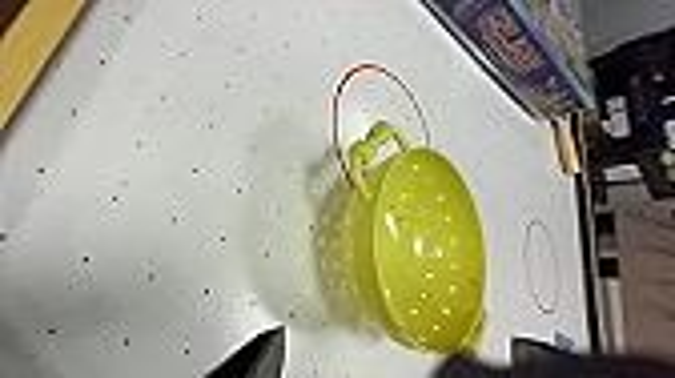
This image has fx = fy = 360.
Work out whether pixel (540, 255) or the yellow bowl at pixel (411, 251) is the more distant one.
pixel (540, 255)

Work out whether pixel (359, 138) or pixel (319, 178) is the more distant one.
pixel (359, 138)

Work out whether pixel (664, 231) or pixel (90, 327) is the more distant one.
pixel (664, 231)

